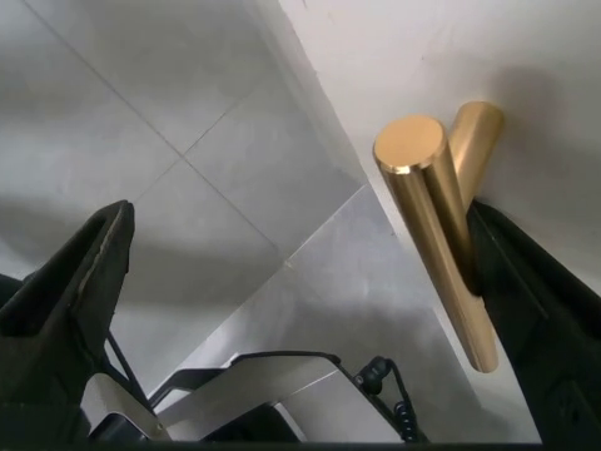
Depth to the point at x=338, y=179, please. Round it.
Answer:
76 cm.
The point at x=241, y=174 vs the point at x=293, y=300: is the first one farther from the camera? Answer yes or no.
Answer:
No.
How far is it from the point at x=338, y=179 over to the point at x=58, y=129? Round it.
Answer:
46 cm.
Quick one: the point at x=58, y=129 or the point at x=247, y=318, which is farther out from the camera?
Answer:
The point at x=247, y=318.
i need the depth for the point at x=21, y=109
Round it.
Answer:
45 cm.
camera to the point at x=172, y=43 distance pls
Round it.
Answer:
48 cm.
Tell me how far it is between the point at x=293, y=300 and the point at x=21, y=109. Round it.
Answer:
62 cm.
